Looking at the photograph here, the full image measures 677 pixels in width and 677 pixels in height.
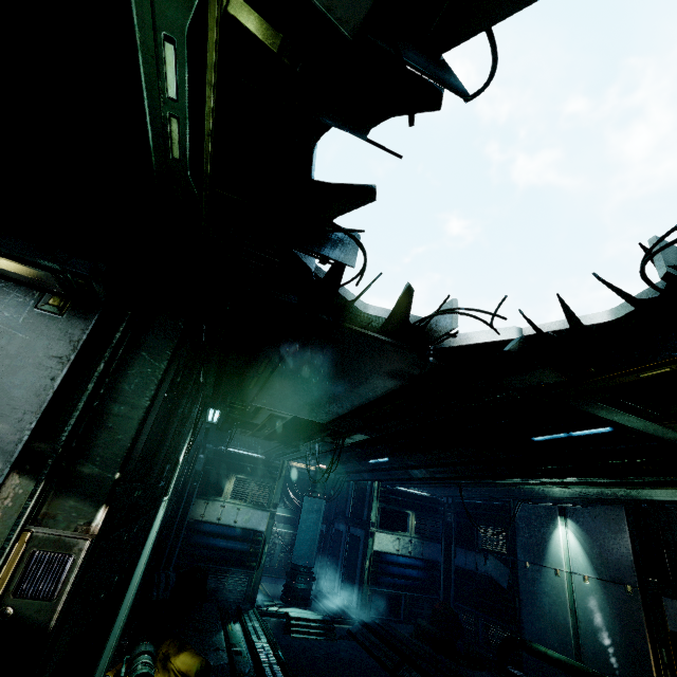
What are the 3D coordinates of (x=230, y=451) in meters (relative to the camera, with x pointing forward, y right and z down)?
(11.88, -3.80, 3.95)

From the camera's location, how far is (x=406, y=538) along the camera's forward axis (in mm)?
12977

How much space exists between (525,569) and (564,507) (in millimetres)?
2345

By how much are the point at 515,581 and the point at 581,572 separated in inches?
88.3

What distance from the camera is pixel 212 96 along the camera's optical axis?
1332 millimetres

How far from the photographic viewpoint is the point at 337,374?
12.8 feet

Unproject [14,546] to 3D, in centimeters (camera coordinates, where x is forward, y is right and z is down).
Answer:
(156, -150, 96)

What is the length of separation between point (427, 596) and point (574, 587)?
563cm

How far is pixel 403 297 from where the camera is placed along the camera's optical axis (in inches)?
113

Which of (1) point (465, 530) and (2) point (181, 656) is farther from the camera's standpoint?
(1) point (465, 530)

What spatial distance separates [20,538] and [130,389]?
2.61ft

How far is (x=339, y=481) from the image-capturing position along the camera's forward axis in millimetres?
16453

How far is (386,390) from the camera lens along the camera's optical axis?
410cm

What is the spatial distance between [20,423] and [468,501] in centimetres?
1469

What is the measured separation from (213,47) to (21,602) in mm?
2421

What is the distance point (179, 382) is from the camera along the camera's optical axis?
2447 mm

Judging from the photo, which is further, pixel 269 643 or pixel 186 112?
pixel 269 643

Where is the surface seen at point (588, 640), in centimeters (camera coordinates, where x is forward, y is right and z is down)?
(822, 607, 733)

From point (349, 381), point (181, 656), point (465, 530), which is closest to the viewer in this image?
point (349, 381)

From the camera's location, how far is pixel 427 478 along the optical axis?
33.6 ft

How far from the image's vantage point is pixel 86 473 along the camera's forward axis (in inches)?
69.2

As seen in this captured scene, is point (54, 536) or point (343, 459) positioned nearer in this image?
point (54, 536)

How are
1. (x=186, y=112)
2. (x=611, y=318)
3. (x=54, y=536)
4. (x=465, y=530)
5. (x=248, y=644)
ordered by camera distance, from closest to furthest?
(x=186, y=112) < (x=54, y=536) < (x=611, y=318) < (x=248, y=644) < (x=465, y=530)
